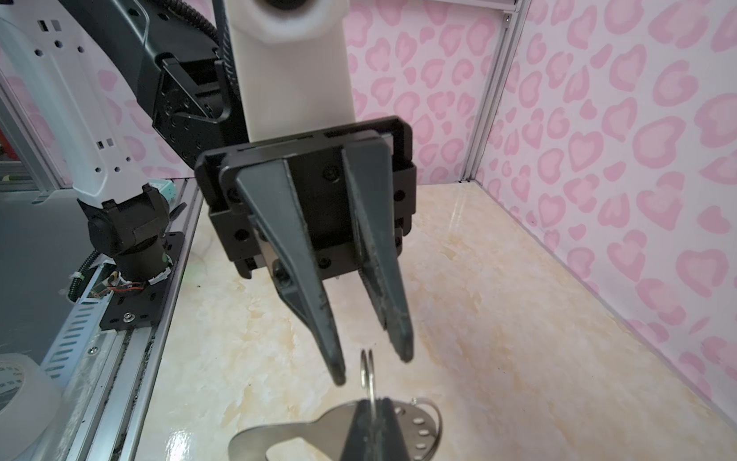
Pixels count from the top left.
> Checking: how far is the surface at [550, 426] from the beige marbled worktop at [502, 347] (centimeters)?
10.7
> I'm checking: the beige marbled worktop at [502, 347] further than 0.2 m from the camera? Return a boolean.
true
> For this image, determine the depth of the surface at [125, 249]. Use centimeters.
40.2
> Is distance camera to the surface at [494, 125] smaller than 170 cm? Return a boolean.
true
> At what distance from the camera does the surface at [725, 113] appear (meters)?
0.397
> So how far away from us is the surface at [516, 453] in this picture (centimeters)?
32.8
